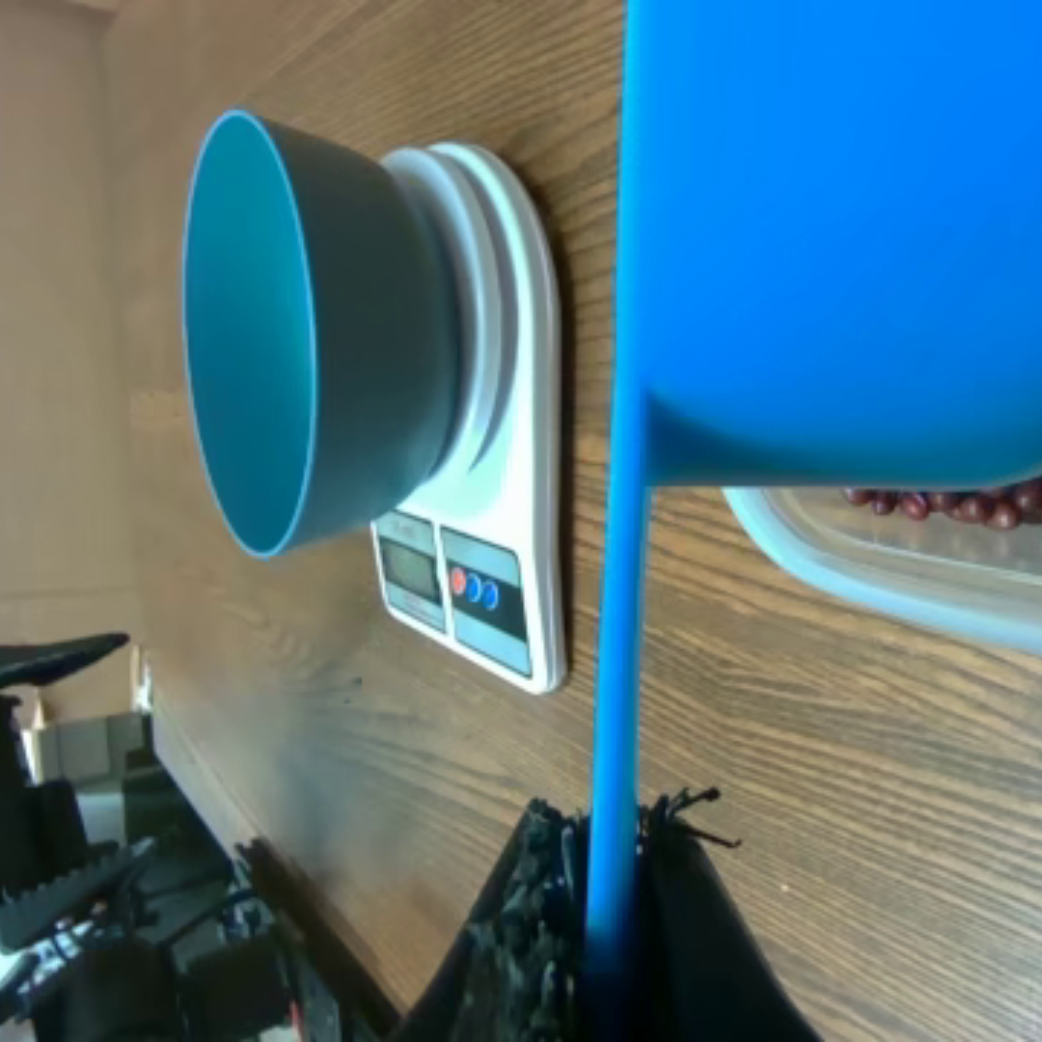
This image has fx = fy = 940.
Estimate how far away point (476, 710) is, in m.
0.457
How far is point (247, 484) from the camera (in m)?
0.410
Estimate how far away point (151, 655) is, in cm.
106.9
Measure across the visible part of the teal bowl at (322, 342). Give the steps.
Actual span ≈ 13.8 cm
Opposite edges: (308, 138), (334, 533)
Span in pixels = sqrt((334 - 308)^2 + (533 - 138)^2) = 396 px
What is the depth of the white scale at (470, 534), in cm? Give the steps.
Actual span ≈ 21.6 cm
Opposite edges: (458, 145), (470, 658)
Span in pixels = sqrt((470 - 458)^2 + (658 - 145)^2) = 513 px
Distance from the camera = focal length * actual span / span in pixels = 940 * 21.6 / 513 = 39.6 cm
